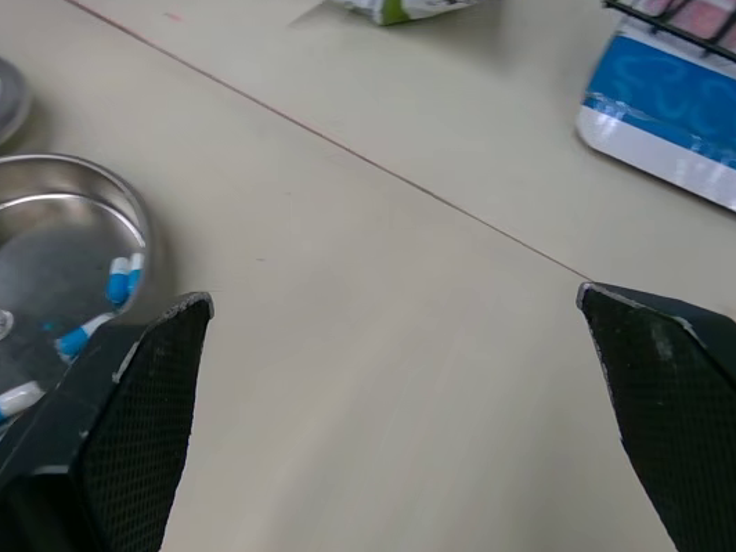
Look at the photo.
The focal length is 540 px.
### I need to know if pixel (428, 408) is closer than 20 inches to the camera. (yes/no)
yes

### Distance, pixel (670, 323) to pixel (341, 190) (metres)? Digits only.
0.204

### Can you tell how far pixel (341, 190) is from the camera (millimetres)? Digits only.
265

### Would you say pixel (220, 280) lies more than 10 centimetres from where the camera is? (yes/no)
yes

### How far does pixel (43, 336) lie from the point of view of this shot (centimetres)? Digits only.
20.2

